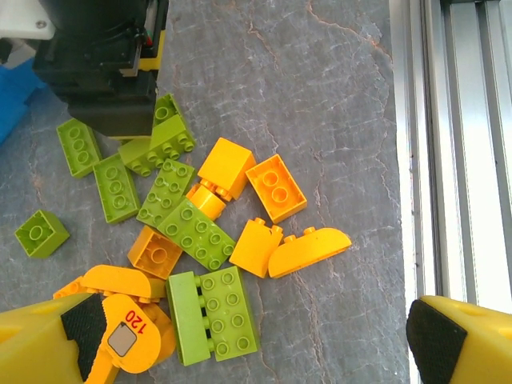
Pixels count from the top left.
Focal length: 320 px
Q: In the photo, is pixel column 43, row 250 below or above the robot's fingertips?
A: In the photo, pixel column 43, row 250 is above the robot's fingertips.
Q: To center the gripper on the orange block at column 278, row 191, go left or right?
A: My answer: right.
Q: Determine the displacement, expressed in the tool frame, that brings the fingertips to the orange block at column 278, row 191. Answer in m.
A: Move the gripper 0.017 metres right, 0.039 metres down and 0.163 metres forward.
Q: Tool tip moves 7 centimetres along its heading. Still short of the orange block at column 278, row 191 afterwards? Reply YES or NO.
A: YES.
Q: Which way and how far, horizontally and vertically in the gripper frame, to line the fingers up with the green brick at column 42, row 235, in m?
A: The sideways and vertical offset from the gripper's axis to the green brick at column 42, row 235 is 0.195 metres left and 0.086 metres down.
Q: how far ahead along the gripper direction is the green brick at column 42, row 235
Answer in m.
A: Roughly 0.166 metres ahead of the tips.
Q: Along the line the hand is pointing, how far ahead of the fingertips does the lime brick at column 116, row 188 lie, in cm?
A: The lime brick at column 116, row 188 is 19.8 centimetres ahead.
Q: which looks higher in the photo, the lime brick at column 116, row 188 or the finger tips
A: In the photo, the lime brick at column 116, row 188 appears higher than the finger tips.
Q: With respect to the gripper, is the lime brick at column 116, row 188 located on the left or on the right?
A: Pretty sure it's left.
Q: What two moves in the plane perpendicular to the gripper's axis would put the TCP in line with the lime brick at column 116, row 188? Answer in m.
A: In the gripper frame, pointing the fingers straight at the lime brick at column 116, row 188 calls for a shift of 0.133 metres left and 0.054 metres down.
